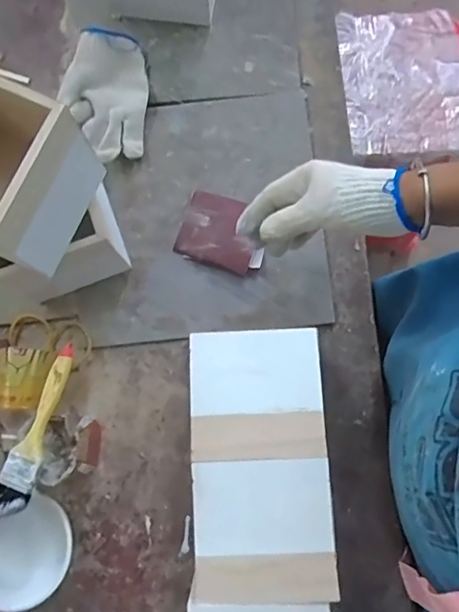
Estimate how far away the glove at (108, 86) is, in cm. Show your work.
Opposite edges: (102, 29), (102, 162)
Real size ≈ 16.6 cm
Size in the image = 162 − 29 = 133 px
Focal length ≈ 490 px
Distance from the camera = focal length × real size / size in the image = 490 × 16.6 / 133 = 61.2 cm
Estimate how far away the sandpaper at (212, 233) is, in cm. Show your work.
Opposite edges: (180, 228), (263, 256)
Real size ≈ 10.6 cm
Size in the image = √((263 − 180)² + (256 − 228)²) = 88 px
Distance from the camera = focal length × real size / size in the image = 490 × 10.6 / 88 = 59.0 cm
